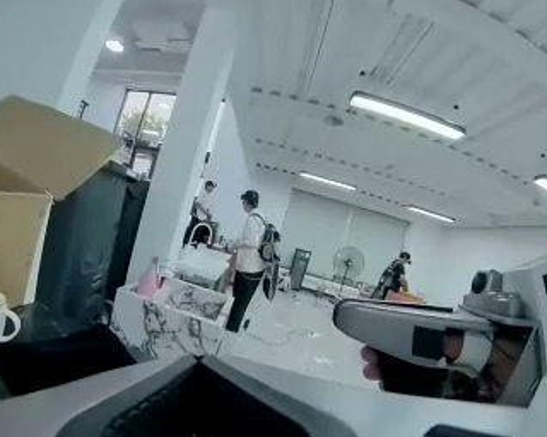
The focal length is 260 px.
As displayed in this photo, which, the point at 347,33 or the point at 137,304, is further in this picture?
the point at 347,33

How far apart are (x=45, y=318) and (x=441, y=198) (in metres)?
5.88

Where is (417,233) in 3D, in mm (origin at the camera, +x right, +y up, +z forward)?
(2851, -263, 5028)

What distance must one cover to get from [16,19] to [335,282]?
16.736ft

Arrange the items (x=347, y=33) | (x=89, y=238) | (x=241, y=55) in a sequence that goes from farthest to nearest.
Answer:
(x=241, y=55) > (x=347, y=33) > (x=89, y=238)

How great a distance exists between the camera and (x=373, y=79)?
2.42 m

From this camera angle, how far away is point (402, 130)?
10.608 feet

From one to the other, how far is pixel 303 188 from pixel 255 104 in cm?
209.9

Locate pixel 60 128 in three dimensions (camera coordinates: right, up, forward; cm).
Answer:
(-57.4, 26.5, 54.0)

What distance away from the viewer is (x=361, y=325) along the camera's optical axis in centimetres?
17.2

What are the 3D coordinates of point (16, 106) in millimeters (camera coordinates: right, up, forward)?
(-795, 386, 531)

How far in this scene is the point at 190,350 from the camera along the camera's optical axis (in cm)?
87.6

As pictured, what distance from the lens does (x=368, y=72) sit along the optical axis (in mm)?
2342

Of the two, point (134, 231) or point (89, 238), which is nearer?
point (89, 238)

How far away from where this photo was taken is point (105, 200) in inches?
40.64

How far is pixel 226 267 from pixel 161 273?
1237mm

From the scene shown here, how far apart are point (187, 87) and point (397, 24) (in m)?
1.63

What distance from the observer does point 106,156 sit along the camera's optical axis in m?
0.55

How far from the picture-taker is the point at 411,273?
4987 millimetres

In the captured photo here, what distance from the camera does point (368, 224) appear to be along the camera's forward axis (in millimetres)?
4879

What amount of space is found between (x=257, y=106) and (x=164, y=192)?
2.18 m

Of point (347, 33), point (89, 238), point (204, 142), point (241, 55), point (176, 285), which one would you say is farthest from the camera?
point (241, 55)

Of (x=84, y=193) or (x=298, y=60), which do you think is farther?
(x=298, y=60)
